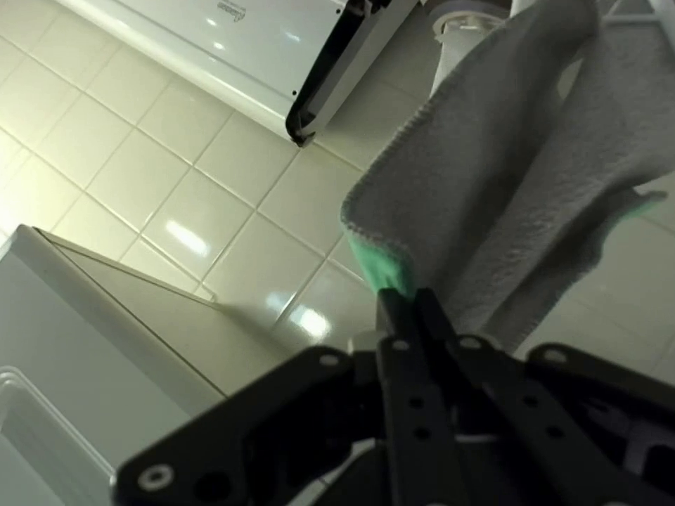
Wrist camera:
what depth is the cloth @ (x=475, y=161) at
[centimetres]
Approximately 18.0 centimetres.

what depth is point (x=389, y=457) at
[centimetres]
Approximately 8.2 centimetres.

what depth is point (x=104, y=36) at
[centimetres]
Approximately 74.7 centimetres.

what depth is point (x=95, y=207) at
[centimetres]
Approximately 67.7 centimetres.

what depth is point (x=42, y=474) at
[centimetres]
Approximately 27.1 centimetres.

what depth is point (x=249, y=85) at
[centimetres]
Approximately 56.2 centimetres.

